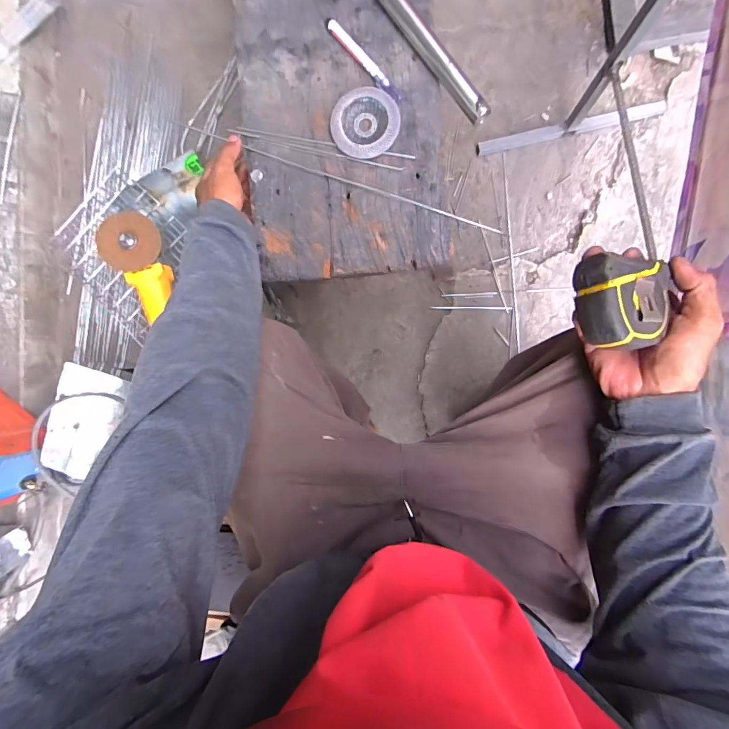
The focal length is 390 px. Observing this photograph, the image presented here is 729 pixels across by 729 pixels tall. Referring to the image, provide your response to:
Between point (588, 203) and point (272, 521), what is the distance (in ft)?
2.886

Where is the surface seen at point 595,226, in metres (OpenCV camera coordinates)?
(0.494, -0.296, 0.839)

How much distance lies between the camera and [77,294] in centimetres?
96.6

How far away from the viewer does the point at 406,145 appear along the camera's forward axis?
0.481m

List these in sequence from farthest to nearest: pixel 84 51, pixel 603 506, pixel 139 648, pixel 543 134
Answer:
1. pixel 84 51
2. pixel 543 134
3. pixel 603 506
4. pixel 139 648

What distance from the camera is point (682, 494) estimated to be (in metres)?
0.315

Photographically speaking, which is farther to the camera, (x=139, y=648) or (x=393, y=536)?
(x=393, y=536)

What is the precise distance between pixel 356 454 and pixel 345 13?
534 mm

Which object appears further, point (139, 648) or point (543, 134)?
point (543, 134)

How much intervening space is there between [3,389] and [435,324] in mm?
966

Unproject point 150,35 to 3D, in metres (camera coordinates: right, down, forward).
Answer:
(-0.510, -0.786, 0.938)

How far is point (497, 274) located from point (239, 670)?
0.824 metres

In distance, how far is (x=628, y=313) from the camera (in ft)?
1.007

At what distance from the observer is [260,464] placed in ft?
1.421

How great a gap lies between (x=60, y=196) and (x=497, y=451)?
1168 millimetres

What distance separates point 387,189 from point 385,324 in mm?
425

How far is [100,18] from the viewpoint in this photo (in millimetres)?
951

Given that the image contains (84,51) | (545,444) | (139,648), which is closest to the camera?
(139,648)

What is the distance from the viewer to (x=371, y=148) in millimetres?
478

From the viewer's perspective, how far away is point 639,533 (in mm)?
329

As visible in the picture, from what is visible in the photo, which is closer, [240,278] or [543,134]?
[240,278]

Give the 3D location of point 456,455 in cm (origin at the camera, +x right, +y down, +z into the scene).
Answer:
(9.8, 9.6, 41.5)

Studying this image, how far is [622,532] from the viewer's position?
1.108 ft
